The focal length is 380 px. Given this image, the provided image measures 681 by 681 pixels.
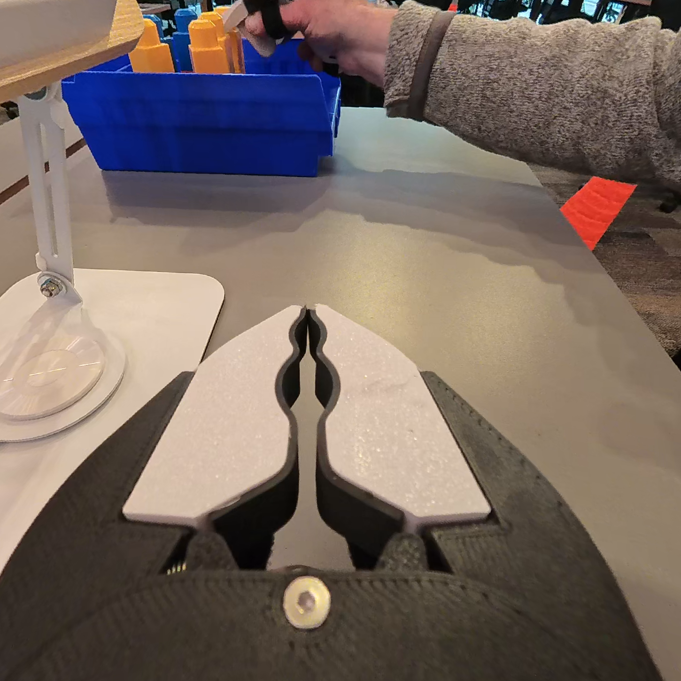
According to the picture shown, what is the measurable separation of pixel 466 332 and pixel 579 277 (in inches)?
4.97

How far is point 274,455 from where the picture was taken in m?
0.073

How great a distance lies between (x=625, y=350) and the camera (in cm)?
26.7

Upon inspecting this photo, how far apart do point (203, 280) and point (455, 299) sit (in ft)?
0.642

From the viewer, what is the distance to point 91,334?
0.776 ft

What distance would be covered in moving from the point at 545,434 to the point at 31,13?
0.289m

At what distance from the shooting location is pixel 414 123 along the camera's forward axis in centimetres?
59.4

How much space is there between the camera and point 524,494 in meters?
0.069

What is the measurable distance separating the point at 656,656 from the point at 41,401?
299 mm

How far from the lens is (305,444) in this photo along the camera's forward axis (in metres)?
0.202

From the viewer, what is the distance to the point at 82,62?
16.2cm

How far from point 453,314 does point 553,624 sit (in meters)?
0.243

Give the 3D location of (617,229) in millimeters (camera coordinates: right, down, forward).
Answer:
(1349, -545, 1991)

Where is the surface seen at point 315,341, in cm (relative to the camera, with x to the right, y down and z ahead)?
(-0.8, 0.0, 11.5)

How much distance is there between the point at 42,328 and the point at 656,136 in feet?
1.649

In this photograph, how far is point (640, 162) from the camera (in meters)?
0.362

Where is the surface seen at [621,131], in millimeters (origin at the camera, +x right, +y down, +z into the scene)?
(240, -180, 350)

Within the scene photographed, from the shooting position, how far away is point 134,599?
0.154ft
